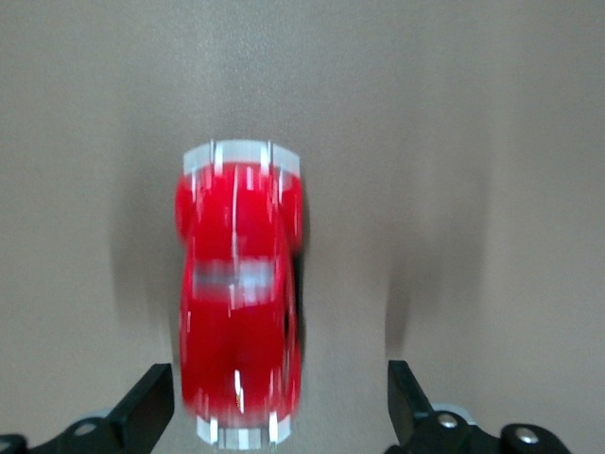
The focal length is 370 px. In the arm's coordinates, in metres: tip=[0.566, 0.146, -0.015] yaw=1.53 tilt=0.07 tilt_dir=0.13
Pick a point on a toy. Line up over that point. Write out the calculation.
Toy: at (238, 207)
Spot straight below the gripper: (282, 369)
Gap right in the image ≈ -0.010 m
Gap up in the image ≈ 0.076 m
Image right, in the arm's axes = (cos(yaw), sin(yaw)) = (cos(1.53), sin(1.53)) = (0.041, 0.999)
Image up, in the arm's axes = (-sin(yaw), cos(yaw)) = (-0.999, 0.041)
Move = gap right * image right + gap up * image up = -0.010 * (0.041, 0.999) + 0.076 * (-0.999, 0.041) = (-0.076, -0.007) m
New position = tip + move = (0.566, 0.146) + (-0.076, -0.007) = (0.490, 0.139) m
Length of the move = sqrt((-0.076)^2 + (-0.007)^2) = 0.076 m
Lined up before moving (within 0.02 m)? 0.076 >= 0.02, so no
